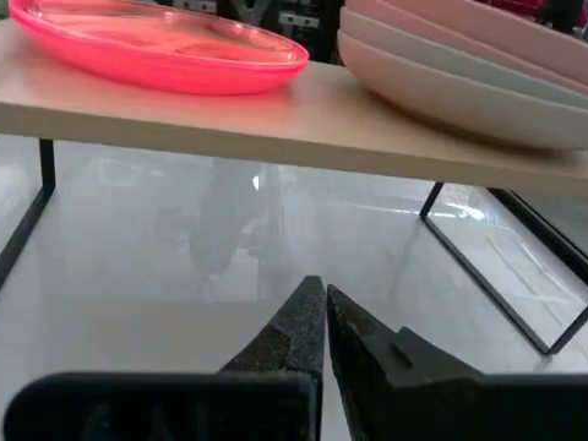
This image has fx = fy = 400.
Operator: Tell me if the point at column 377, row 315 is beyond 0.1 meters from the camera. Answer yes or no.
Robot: Yes.
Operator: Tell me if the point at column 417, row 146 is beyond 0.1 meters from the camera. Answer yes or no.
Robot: Yes.
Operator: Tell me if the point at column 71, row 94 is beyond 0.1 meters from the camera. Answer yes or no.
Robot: Yes.
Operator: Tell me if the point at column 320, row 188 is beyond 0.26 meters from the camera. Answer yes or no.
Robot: Yes.
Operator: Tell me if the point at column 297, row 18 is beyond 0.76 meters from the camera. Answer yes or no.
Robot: No.
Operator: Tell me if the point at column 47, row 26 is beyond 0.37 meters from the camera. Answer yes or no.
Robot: No.
